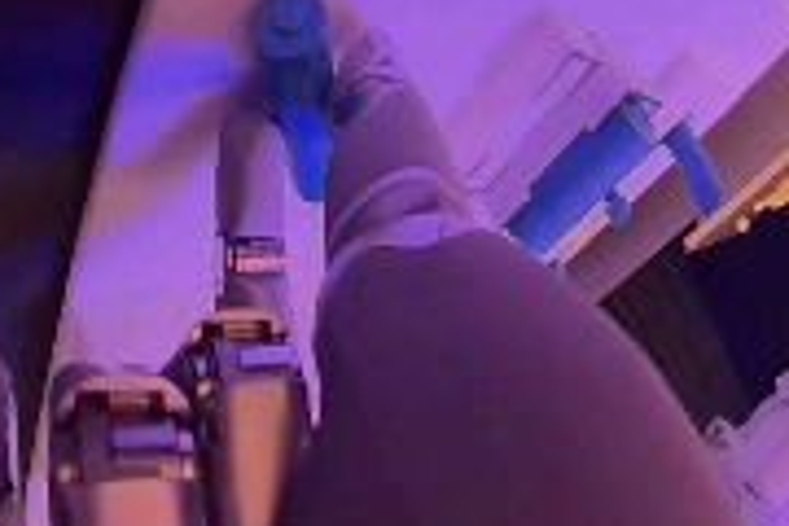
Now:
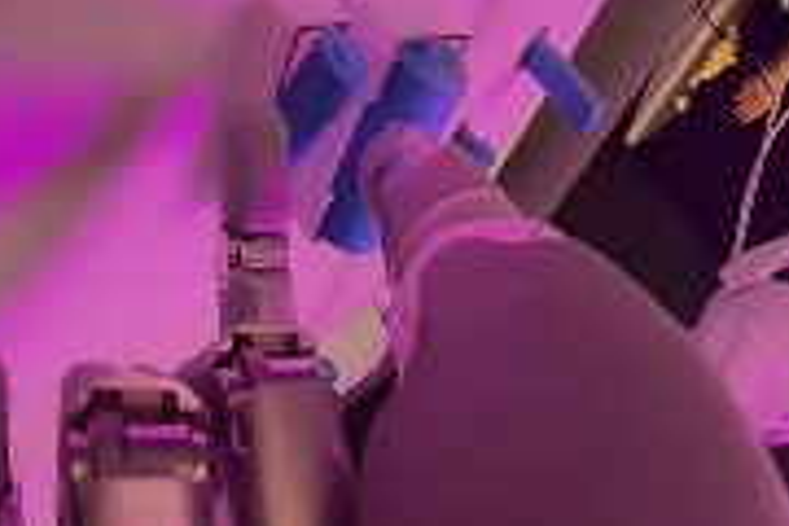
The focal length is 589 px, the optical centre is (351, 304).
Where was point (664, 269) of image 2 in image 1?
[694, 378]
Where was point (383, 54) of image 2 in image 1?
[612, 95]
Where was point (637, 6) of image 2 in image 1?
[748, 120]
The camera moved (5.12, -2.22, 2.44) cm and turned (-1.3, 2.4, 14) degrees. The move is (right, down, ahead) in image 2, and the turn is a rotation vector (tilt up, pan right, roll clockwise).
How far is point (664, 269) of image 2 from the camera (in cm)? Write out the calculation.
Same point in image 1: (694, 378)
Lens distortion: too large to triangulate
Depth by eye ~ 223.9 cm
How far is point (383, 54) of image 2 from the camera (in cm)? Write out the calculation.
Same point in image 1: (612, 95)
Lens distortion: too large to triangulate
Depth by eye ~ 14.9 cm
